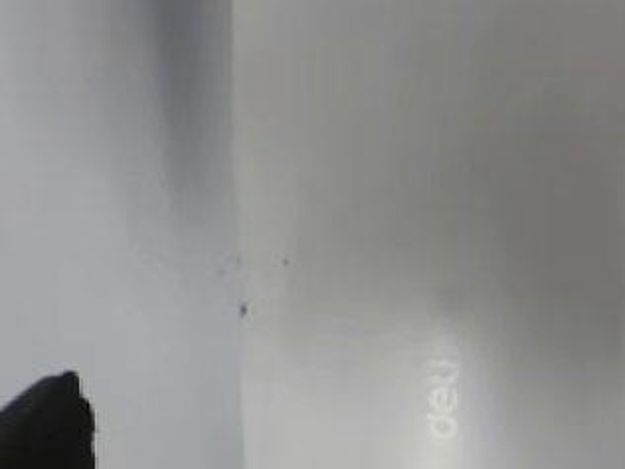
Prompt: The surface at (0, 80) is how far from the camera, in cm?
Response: around 18.2 centimeters

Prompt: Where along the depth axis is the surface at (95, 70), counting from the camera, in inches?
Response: around 7.1 inches

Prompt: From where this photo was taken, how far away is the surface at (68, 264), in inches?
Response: around 7.6 inches

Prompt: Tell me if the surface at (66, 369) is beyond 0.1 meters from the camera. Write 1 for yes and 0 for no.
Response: 1

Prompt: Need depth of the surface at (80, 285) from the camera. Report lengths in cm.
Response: around 19.4 centimeters

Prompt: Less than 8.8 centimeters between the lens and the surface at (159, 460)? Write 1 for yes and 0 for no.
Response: 0

